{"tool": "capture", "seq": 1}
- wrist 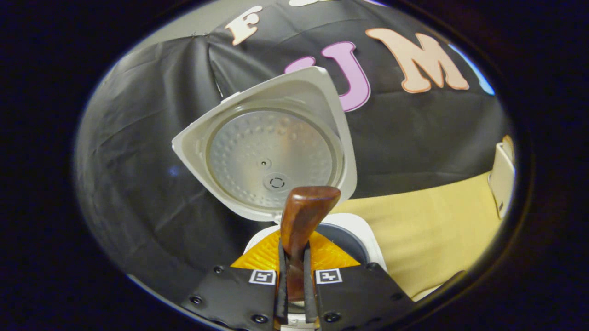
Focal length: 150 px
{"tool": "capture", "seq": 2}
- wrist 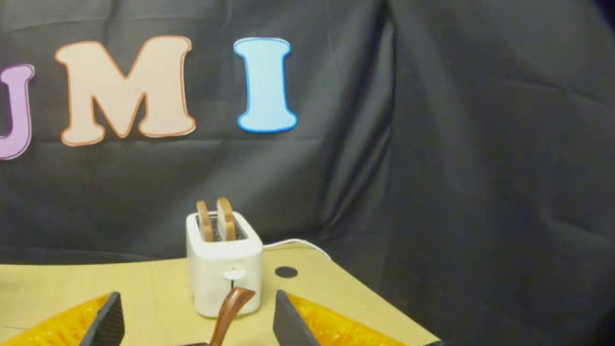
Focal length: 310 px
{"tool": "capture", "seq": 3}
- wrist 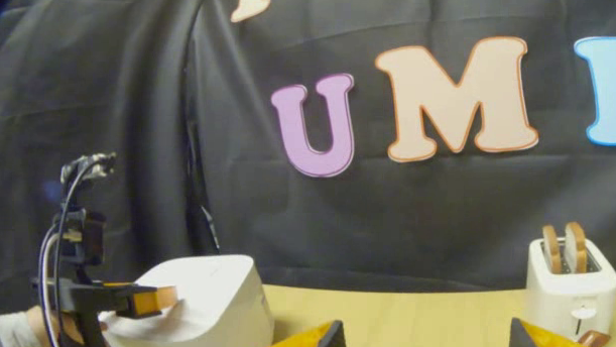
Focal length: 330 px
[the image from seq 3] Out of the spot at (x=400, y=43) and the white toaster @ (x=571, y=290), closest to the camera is the white toaster @ (x=571, y=290).
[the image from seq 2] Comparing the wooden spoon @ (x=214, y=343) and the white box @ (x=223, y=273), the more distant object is the white box.
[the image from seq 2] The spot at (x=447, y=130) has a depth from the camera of 0.858 meters.
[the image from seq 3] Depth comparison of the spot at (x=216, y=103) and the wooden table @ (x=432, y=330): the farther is the spot at (x=216, y=103).
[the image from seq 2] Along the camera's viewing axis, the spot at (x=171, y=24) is 0.681 meters out.
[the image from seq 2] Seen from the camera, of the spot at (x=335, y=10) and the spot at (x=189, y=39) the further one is the spot at (x=335, y=10).
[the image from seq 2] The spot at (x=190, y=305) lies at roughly 0.506 meters from the camera.
